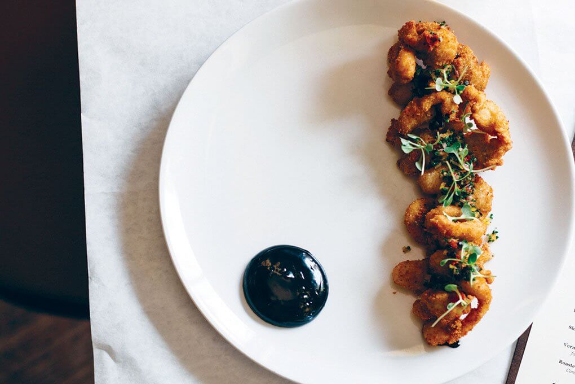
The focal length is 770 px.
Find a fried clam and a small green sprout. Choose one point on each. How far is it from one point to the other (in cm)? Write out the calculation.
Fried clam: at (486, 129), depth ≈ 50.0 cm
Small green sprout: at (468, 260), depth ≈ 48.4 cm
Offset across the image ≈ 8.5 cm
Depth offset = 50.0 − 48.4 = 1.6 cm
Total distance = √(offset across the image² + depth offset²) = √(8.5² + 1.6²) = 8.6 cm
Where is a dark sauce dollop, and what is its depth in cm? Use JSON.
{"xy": [285, 286], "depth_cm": 50.9}
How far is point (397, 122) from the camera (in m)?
0.518
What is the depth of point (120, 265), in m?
0.527
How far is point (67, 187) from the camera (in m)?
0.544
